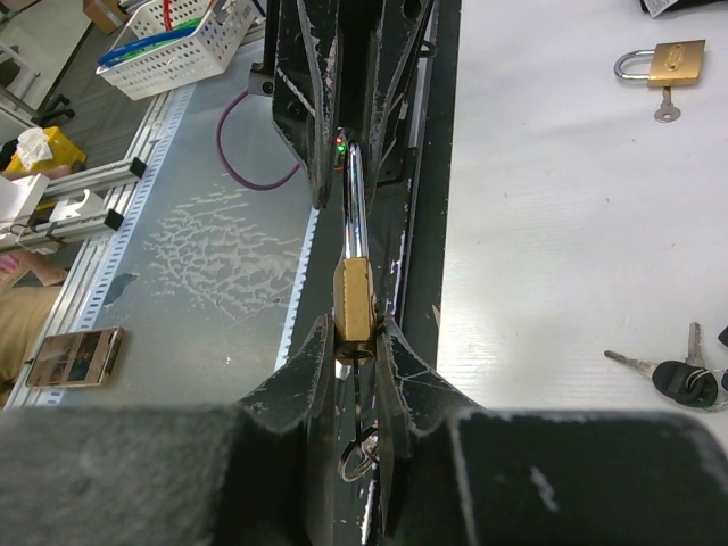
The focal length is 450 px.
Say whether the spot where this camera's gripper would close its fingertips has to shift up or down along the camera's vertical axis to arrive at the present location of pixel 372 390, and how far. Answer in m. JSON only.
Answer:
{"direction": "down", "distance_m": 0.089}

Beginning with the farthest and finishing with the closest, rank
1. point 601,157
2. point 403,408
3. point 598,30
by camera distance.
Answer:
1. point 598,30
2. point 601,157
3. point 403,408

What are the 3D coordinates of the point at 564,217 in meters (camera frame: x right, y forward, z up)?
(0.184, 0.405, 0.052)

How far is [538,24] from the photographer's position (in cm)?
53.0

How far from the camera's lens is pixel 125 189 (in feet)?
2.511

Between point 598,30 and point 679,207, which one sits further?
point 598,30

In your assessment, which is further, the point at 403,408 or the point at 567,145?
the point at 567,145

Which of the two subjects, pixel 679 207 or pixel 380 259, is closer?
pixel 679 207

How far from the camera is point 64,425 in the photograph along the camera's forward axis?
0.034m

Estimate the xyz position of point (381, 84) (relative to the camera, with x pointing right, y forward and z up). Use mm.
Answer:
(7, 162, 70)

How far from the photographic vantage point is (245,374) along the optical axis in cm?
47.3

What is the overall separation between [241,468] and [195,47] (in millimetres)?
859

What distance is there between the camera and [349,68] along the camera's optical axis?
0.568 feet

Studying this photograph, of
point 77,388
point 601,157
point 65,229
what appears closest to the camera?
point 601,157

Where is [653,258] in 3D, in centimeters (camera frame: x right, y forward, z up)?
(23.5, 35.7, 1.3)

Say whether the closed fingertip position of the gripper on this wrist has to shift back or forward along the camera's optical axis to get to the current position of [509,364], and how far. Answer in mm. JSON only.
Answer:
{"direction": "forward", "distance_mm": 218}

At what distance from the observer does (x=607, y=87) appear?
17.66 inches

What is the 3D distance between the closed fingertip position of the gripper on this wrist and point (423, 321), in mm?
285

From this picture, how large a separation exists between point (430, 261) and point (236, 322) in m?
0.234

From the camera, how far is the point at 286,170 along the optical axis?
0.603 meters

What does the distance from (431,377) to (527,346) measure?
0.304m

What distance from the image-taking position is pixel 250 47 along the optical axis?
0.810 meters

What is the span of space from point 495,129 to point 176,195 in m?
0.482

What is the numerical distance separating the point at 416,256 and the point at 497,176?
0.117 meters

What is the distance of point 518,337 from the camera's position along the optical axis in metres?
0.375

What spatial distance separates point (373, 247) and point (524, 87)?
9.81 inches

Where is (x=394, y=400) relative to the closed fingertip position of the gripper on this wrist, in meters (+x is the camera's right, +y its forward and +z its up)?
(0.007, -0.070, -0.006)
